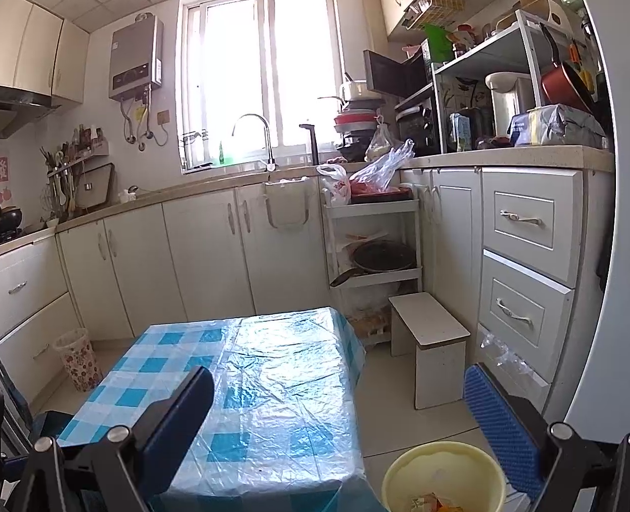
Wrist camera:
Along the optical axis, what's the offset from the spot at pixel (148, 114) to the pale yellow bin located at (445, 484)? -1210 mm
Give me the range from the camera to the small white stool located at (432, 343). 817 mm
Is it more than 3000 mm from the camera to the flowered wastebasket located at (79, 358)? no
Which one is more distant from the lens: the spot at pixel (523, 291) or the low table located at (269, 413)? the spot at pixel (523, 291)
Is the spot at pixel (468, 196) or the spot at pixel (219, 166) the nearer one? the spot at pixel (468, 196)
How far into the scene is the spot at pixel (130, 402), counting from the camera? 431 mm
